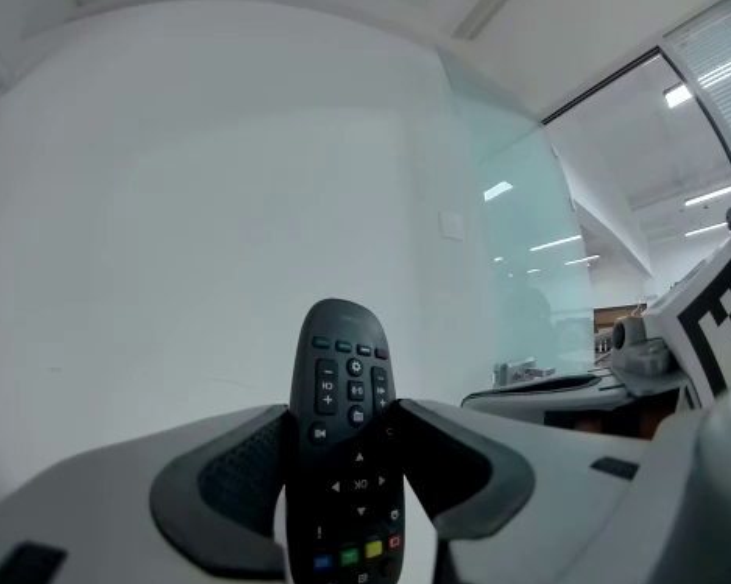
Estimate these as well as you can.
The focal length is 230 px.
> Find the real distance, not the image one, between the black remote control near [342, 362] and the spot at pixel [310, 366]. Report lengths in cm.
It comes to 1.4 cm.
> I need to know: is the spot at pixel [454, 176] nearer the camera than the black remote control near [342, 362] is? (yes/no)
no
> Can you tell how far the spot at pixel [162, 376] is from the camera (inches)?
Depth: 14.2 in.
